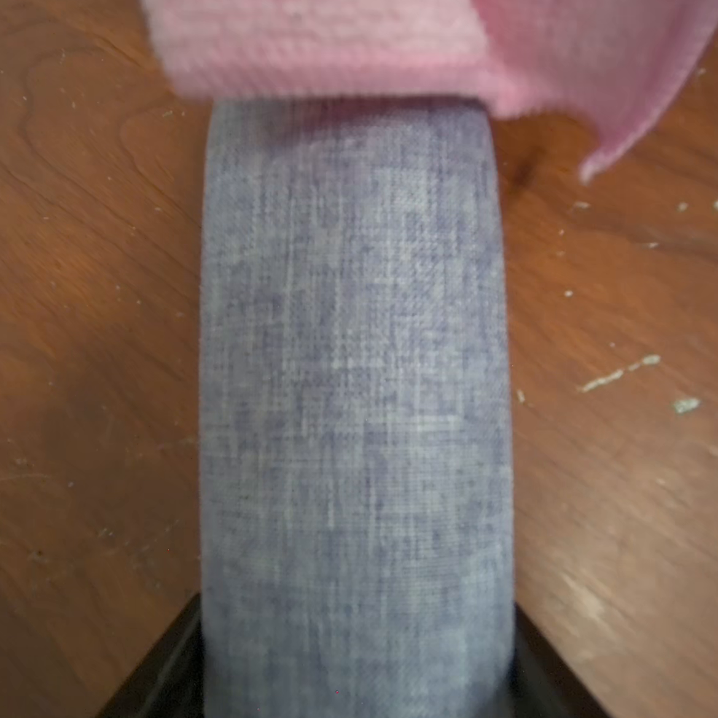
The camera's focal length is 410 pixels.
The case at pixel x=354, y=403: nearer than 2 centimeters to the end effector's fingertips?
No

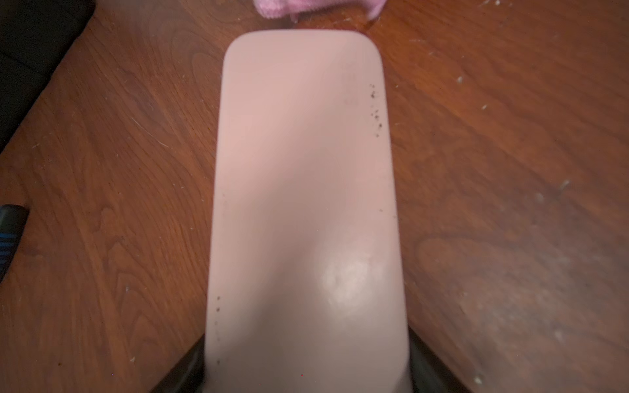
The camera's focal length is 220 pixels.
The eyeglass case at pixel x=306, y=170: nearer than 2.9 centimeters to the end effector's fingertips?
No

